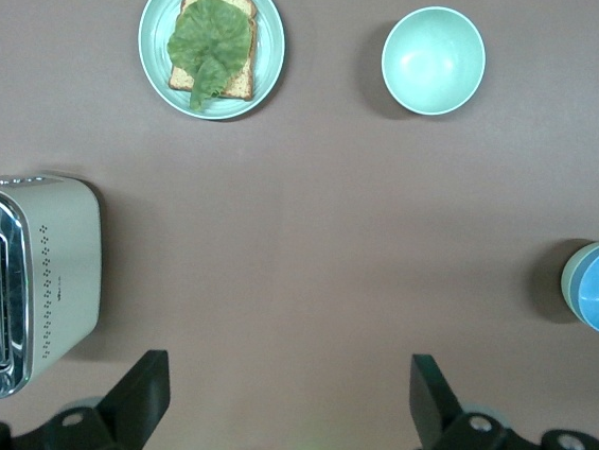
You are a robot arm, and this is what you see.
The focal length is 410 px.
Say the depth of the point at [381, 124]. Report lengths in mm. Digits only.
592
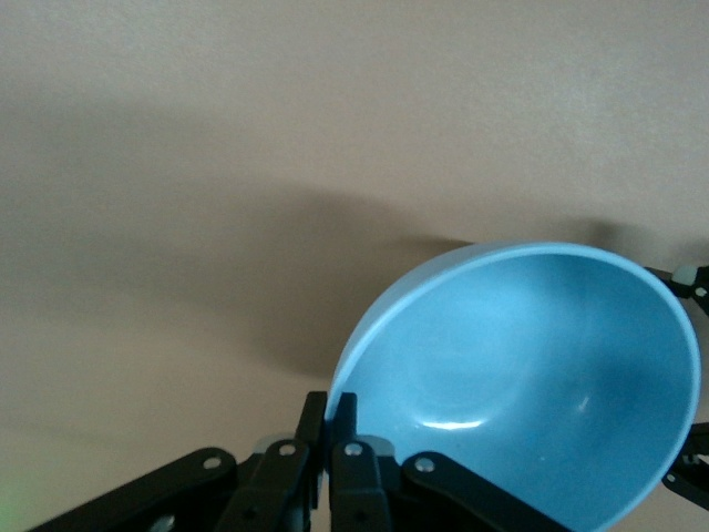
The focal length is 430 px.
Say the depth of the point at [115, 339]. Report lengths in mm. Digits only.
311
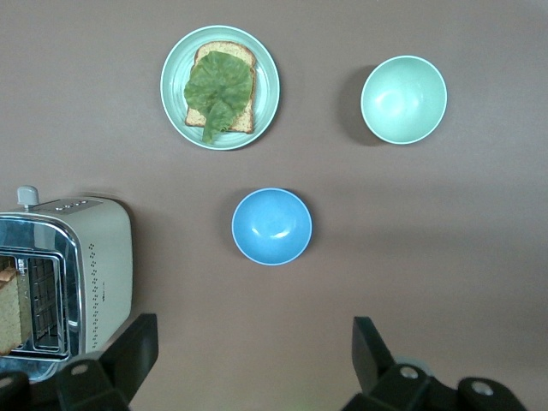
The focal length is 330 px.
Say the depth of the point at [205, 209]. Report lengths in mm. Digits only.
614
